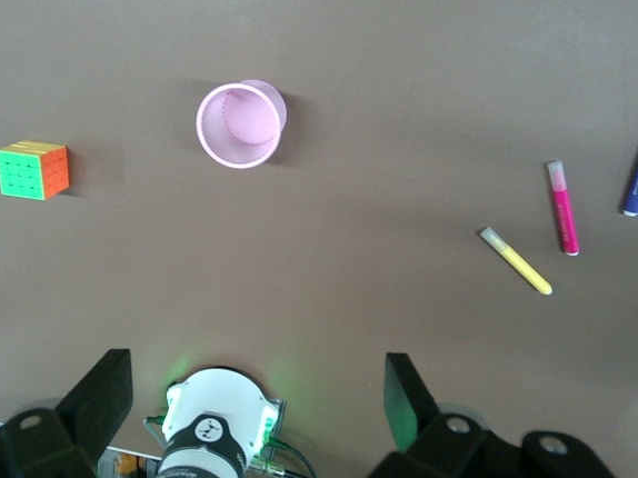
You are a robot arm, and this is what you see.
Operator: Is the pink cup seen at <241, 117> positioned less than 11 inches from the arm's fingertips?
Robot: nope
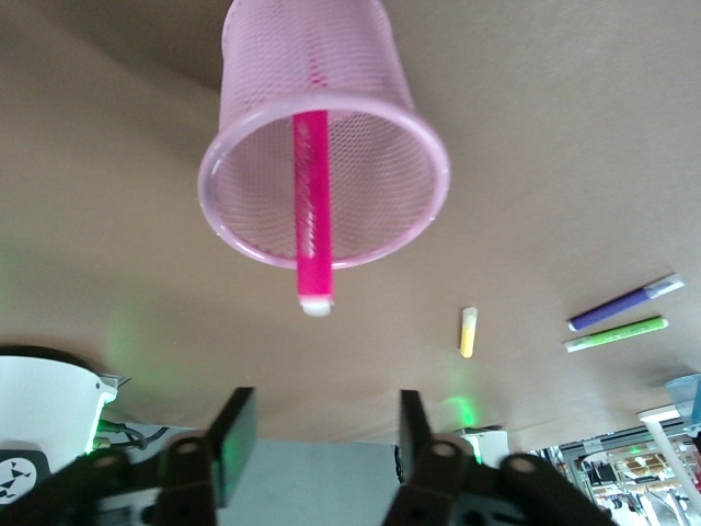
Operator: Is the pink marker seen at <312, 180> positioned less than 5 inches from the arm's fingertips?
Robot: yep
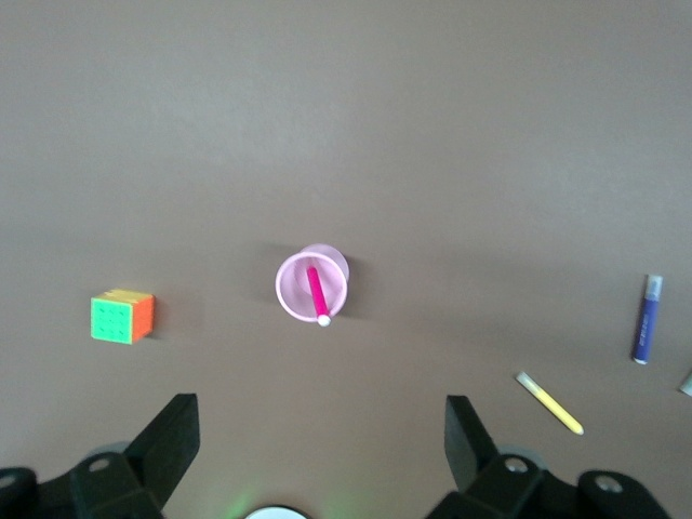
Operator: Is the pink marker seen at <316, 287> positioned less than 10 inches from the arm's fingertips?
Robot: nope
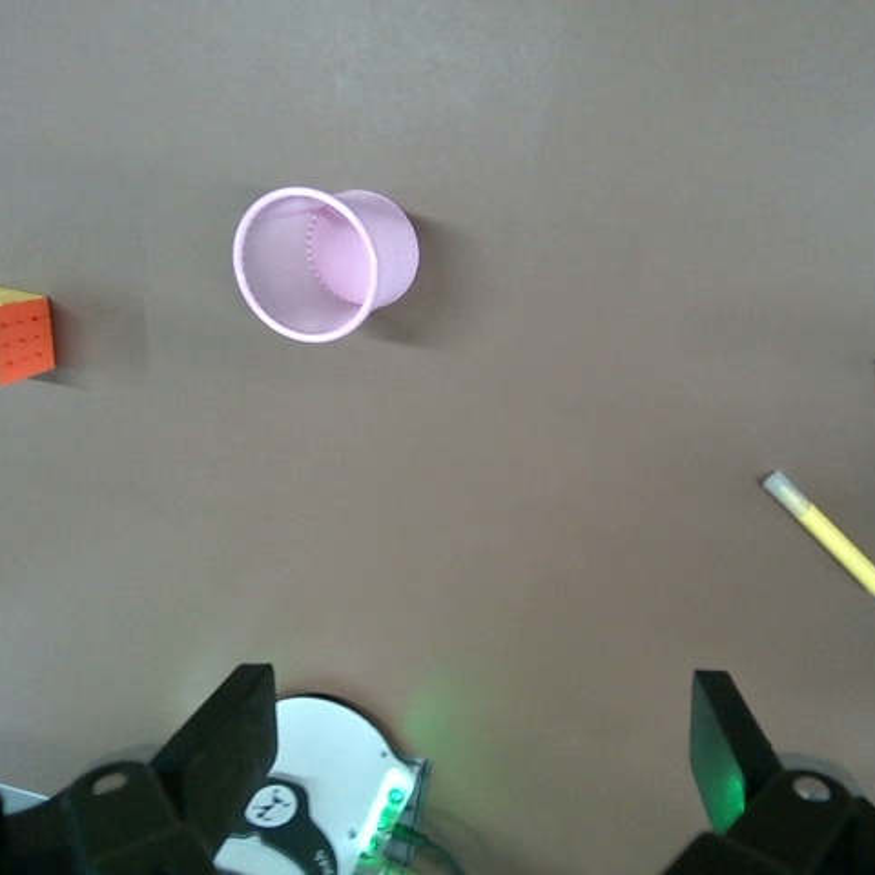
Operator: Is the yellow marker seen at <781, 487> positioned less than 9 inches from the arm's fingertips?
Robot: nope
